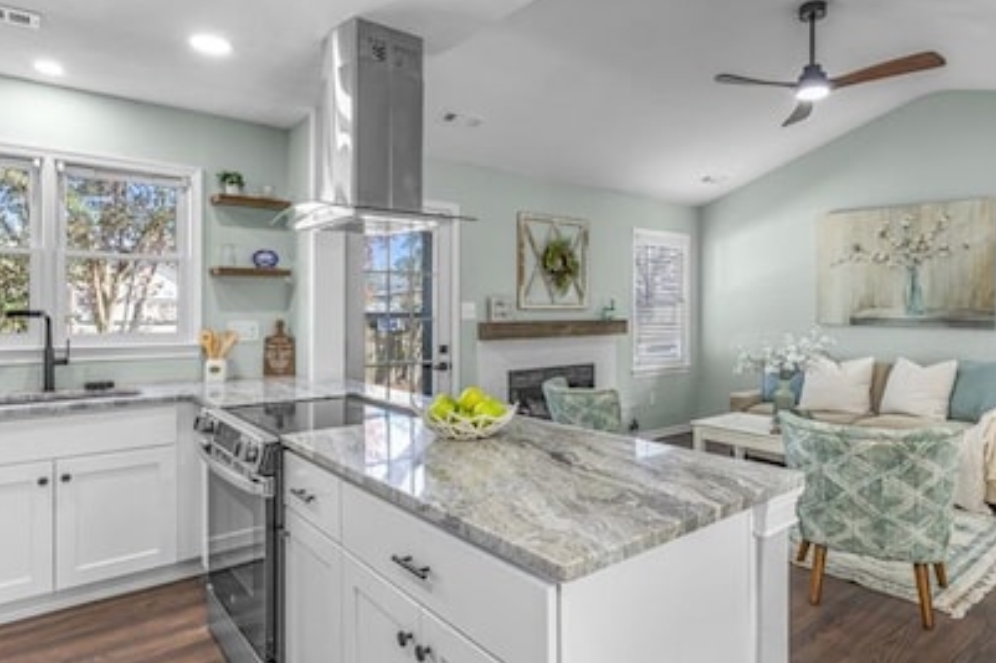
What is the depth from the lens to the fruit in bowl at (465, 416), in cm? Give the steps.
Edge pixels: (425, 411), (516, 411)
Actual size across the view ≈ 27.9 cm
Size in pixels = 516 - 425 = 91 px
Focal length ≈ 640 px
Depth = focal length * actual size / size in pixels = 640 * 27.9 / 91 = 196.2 cm
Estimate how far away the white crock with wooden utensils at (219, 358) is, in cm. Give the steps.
Edge pixels: (219, 329), (218, 382)
Actual size across the view ≈ 28.2 cm
Size in pixels = sqrt((219 - 218)^2 + (382 - 329)^2) = 53 px
Depth = focal length * actual size / size in pixels = 640 * 28.2 / 53 = 340.5 cm
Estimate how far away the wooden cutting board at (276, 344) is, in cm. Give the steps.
Edge pixels: (279, 318), (279, 377)
Actual size across the view ≈ 33.7 cm
Size in pixels = 377 - 318 = 59 px
Depth = focal length * actual size / size in pixels = 640 * 33.7 / 59 = 365.6 cm
